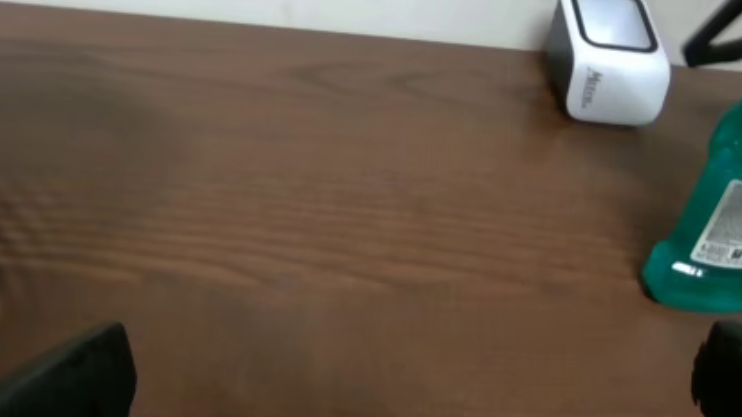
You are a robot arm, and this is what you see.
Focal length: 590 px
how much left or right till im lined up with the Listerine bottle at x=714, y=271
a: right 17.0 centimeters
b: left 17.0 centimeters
a: right 17.0 centimeters
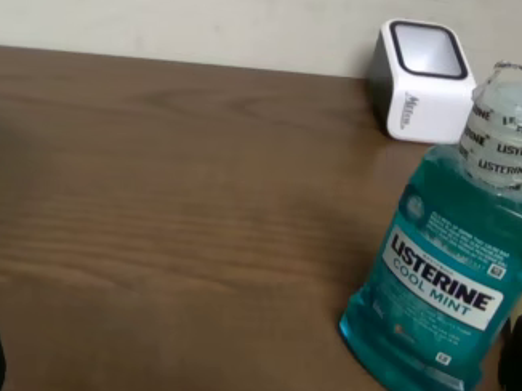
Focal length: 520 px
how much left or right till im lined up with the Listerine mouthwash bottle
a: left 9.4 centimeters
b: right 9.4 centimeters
b: right 9.4 centimeters
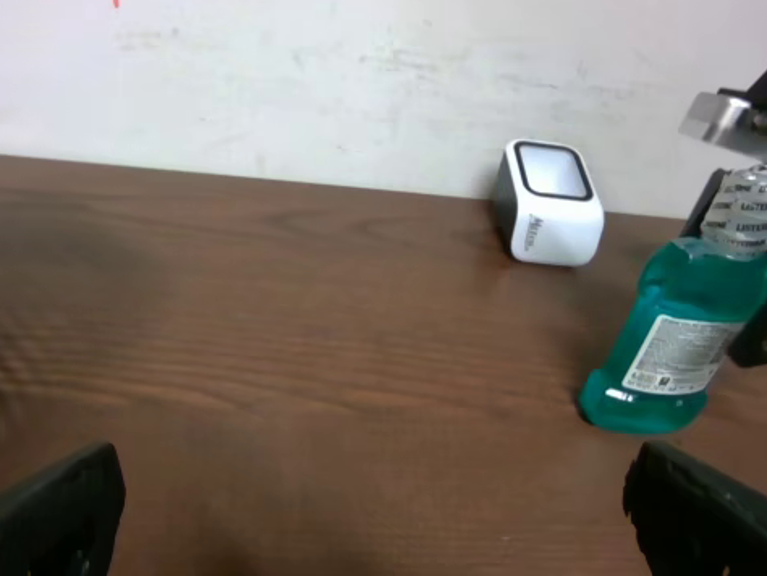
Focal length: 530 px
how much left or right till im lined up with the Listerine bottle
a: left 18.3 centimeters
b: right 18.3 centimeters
b: right 18.3 centimeters
